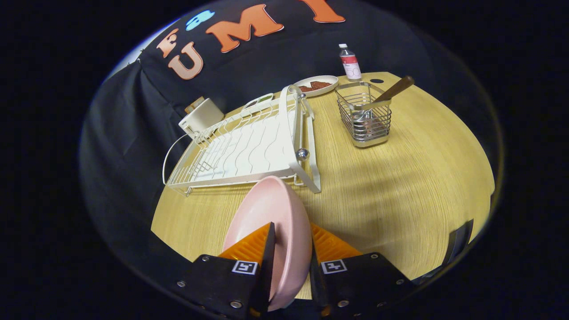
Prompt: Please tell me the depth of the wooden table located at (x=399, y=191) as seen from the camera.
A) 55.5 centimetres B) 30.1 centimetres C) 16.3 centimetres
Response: C) 16.3 centimetres

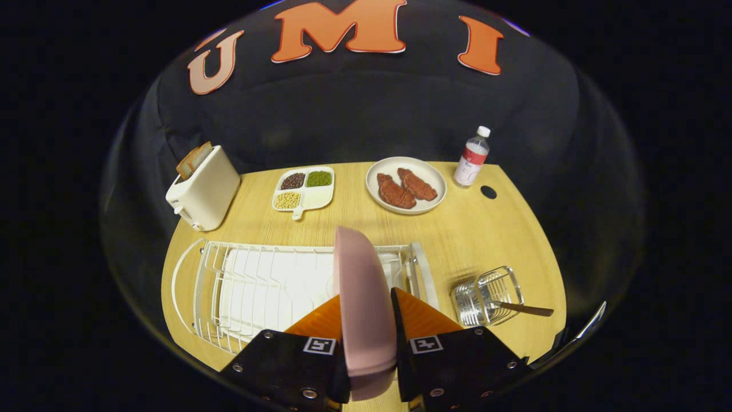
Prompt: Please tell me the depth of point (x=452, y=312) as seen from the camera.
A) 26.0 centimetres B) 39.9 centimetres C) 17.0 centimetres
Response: A) 26.0 centimetres

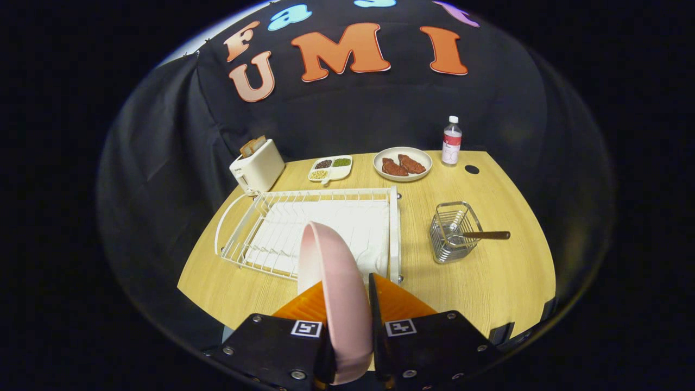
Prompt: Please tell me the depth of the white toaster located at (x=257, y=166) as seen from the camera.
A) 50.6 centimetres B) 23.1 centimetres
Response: A) 50.6 centimetres

